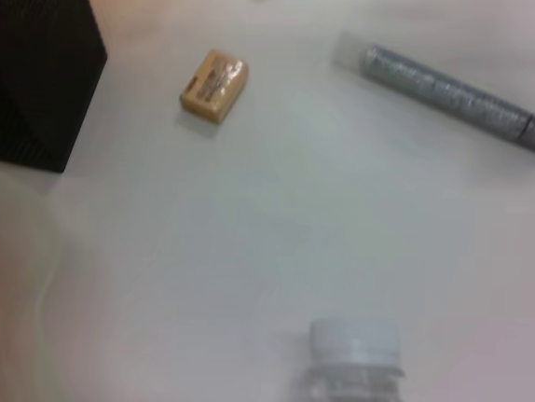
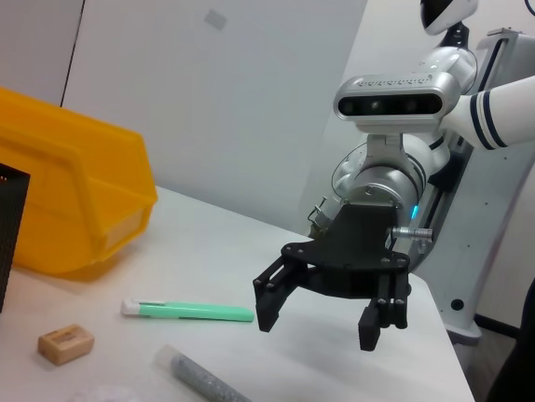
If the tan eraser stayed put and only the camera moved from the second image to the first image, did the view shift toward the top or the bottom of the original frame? the bottom
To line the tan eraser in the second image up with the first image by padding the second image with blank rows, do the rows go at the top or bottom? bottom
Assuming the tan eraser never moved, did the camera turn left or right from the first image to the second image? right
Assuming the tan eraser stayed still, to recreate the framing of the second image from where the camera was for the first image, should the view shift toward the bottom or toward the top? toward the top
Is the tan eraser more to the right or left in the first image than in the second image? right
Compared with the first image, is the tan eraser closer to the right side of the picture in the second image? no
